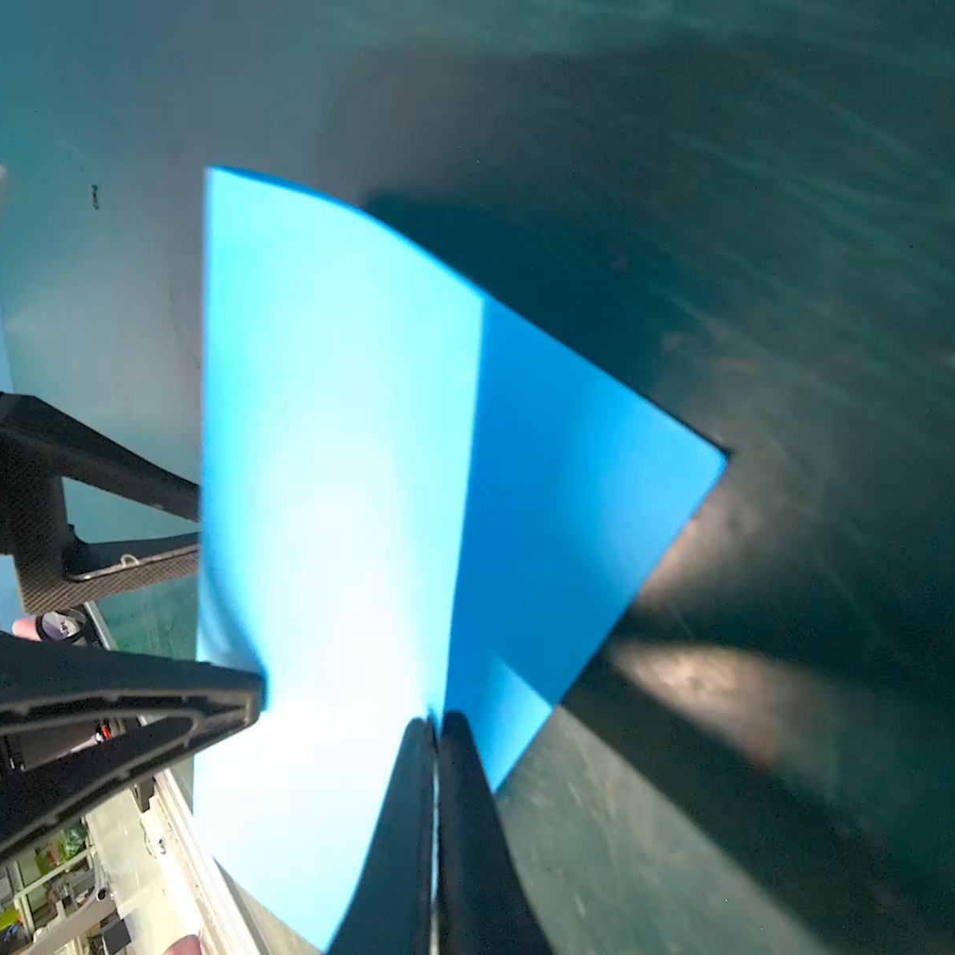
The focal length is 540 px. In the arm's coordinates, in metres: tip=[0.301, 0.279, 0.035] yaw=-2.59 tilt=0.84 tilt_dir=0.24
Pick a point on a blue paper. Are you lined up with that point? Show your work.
Blue paper: at (450, 495)
Where the gripper would land if it went straight down: (468, 709)
Gap right in the image ≈ -0.003 m
Gap up in the image ≈ 0.042 m
Image right, in the arm's axes = (cos(yaw), sin(yaw)) = (cos(-2.59), sin(-2.59)) = (-0.852, -0.524)
Image up, in the arm's axes = (-sin(yaw), cos(yaw)) = (0.524, -0.852)
Move = gap right × image right + gap up × image up = -0.003 × (-0.852, -0.524) + 0.042 × (0.524, -0.852) = (0.025, -0.034) m
Target = tip + move = (0.301, 0.279) + (0.025, -0.034) = (0.326, 0.245) m
Length of the move = √(0.025² + (-0.034)²) = 0.042 m
Lined up (within 0.02 m)? 0.042 ≥ 0.02, so no
